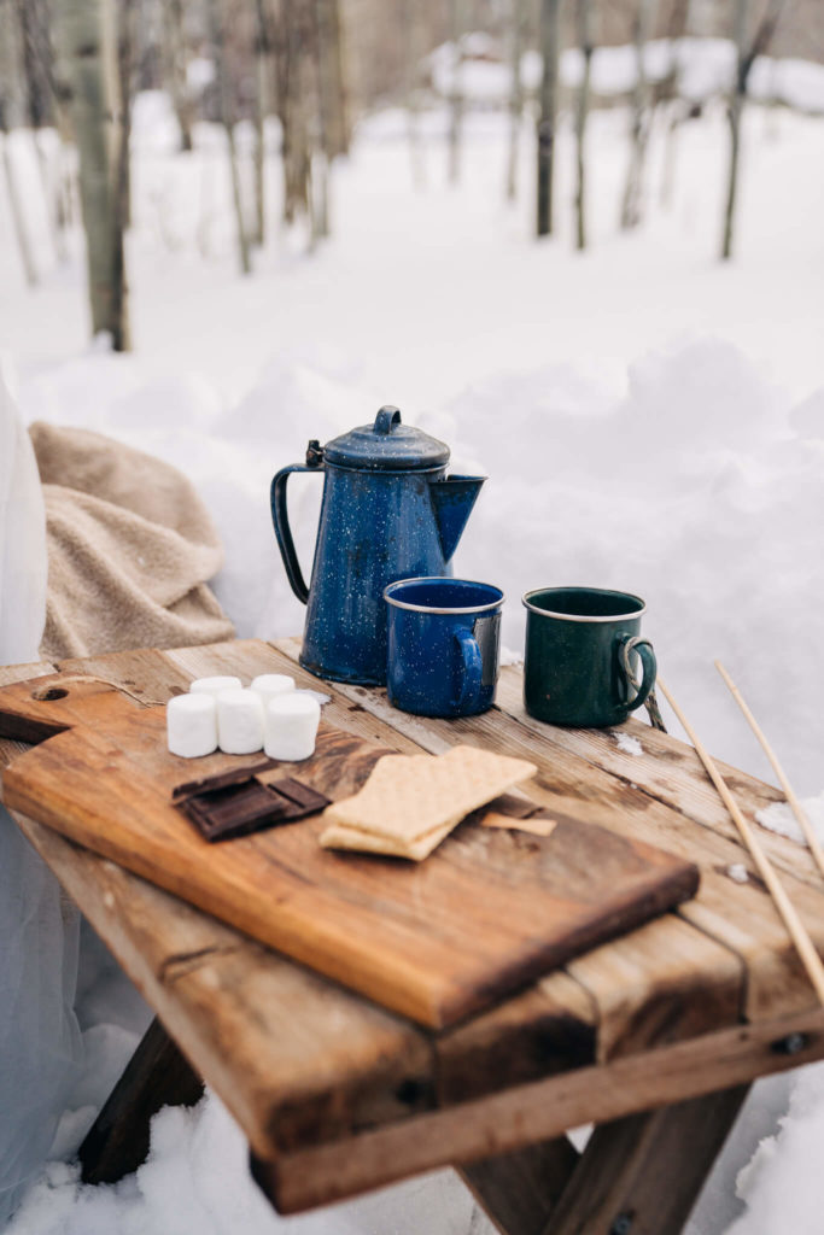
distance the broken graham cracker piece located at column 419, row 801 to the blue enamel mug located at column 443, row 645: 18.7 cm
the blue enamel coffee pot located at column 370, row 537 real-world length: 18.3 cm
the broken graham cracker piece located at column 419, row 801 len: 12.4 cm
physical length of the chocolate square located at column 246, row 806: 8.4 cm
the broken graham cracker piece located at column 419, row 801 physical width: 5.3 cm
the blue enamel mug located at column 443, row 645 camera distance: 106.0 cm
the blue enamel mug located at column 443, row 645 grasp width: 9.1 cm
